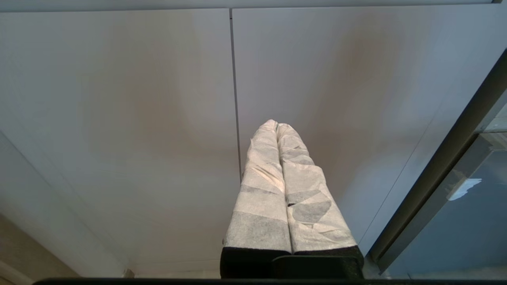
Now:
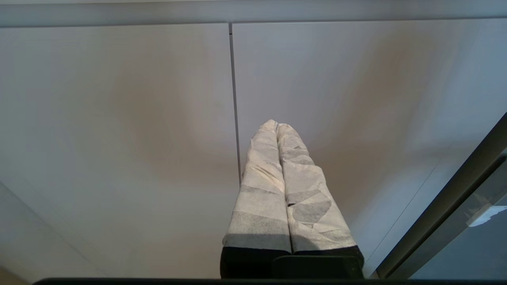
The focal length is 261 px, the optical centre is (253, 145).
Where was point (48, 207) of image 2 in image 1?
[63, 183]
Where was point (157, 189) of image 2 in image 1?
[164, 166]
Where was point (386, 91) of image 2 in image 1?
[368, 70]
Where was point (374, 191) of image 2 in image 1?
[362, 168]
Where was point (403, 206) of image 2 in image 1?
[390, 184]
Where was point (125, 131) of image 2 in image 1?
[137, 108]
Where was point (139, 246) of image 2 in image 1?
[145, 224]
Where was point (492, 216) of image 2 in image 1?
[468, 189]
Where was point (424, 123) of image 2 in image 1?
[404, 102]
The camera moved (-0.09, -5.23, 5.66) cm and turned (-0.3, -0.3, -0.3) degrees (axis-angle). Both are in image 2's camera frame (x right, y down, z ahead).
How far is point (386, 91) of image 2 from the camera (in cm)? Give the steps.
Same point in image 1: (368, 70)
Lens distortion: small
Corrected for the turn = (368, 70) rotated by (0.3, 0.3, 0.3) degrees = (370, 69)
Shift in y = 69 − 91 = -22 px
Pixels from centre = 69 − 145 = -76 px
Depth = (focal length × move down − pixels from centre × move ahead) ÷ shift = (261 × (-5.23) − (-76) × 5.66) ÷ (-22) = (-1365.03 − (-430.16)) ÷ (-22) = -934.87 ÷ (-22) = 42.5 cm
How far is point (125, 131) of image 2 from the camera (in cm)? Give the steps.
Same point in image 1: (137, 108)
Lens distortion: small
Corrected for the turn = (137, 108) rotated by (0.3, 0.3, 0.3) degrees = (139, 106)
Shift in y = 106 − 131 = -25 px
Pixels from centre = 106 − 145 = -39 px
Depth = (focal length × move down − pixels from centre × move ahead) ÷ shift = (261 × (-5.23) − (-39) × 5.66) ÷ (-25) = (-1365.03 − (-220.74)) ÷ (-25) = -1144.29 ÷ (-25) = 45.8 cm
